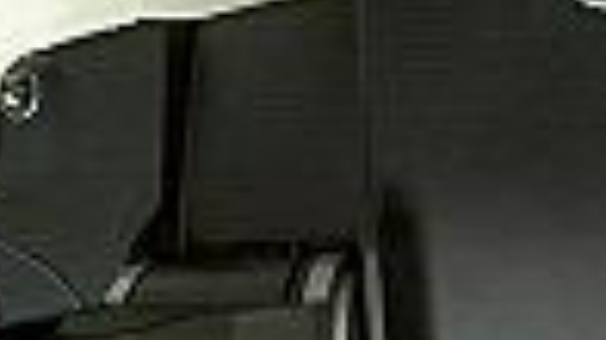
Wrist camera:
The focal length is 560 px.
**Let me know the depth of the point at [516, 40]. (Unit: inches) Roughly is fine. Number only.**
16

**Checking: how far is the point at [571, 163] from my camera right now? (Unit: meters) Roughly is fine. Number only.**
0.39

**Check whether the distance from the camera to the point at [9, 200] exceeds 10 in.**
Yes.

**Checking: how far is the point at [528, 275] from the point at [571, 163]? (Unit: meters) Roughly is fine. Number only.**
0.08

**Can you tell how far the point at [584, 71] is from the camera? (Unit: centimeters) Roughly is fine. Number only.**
39

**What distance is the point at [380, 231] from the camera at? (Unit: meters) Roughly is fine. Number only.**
0.41

